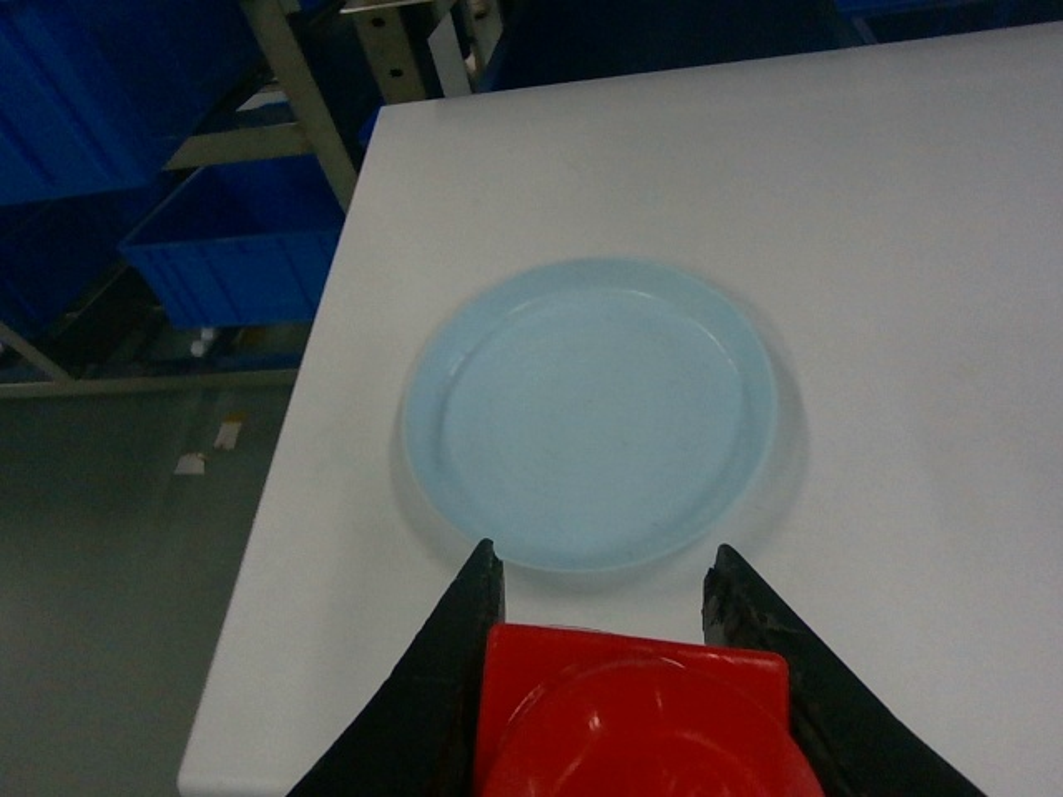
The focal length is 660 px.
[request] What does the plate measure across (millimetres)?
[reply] Approximately 183mm.
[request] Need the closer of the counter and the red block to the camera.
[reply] Closer: the red block
